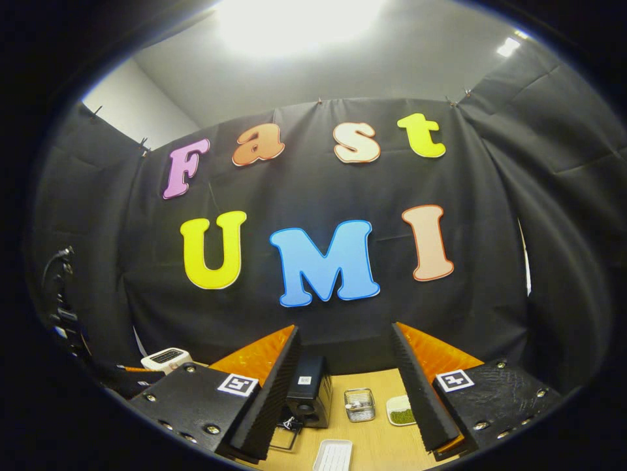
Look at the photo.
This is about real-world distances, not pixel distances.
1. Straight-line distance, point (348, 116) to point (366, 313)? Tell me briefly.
About 97.0 centimetres apart.
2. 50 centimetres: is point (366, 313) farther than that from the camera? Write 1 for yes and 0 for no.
1
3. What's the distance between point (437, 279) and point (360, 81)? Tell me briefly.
Roughly 191.2 centimetres.
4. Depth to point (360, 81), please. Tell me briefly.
It's roughly 136.7 centimetres from the lens.
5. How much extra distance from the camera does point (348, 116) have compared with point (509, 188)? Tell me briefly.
Looks like 29.0 centimetres.
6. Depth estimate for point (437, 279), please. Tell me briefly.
Maybe 64.8 centimetres.
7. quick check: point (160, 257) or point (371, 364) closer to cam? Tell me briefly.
It's point (371, 364).
